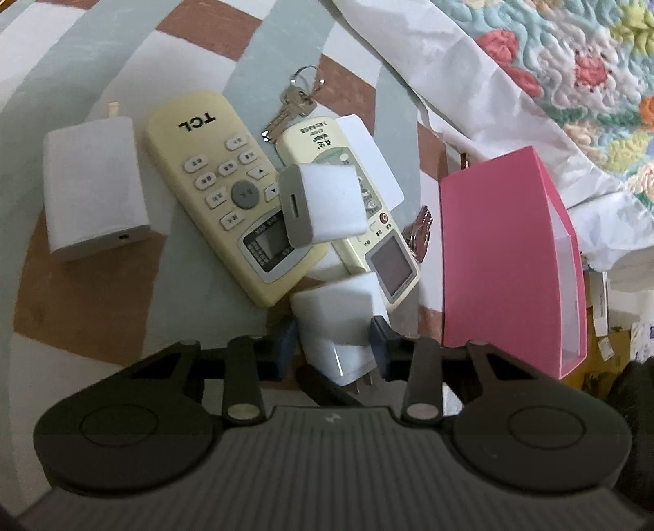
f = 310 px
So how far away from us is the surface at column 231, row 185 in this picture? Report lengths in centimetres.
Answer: 15.0 cm
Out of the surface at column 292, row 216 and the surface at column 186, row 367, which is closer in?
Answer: the surface at column 186, row 367
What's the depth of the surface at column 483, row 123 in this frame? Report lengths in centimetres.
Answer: 31.7 cm
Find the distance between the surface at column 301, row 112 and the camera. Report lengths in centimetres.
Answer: 20.6 cm
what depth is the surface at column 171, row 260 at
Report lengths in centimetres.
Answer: 13.8 cm
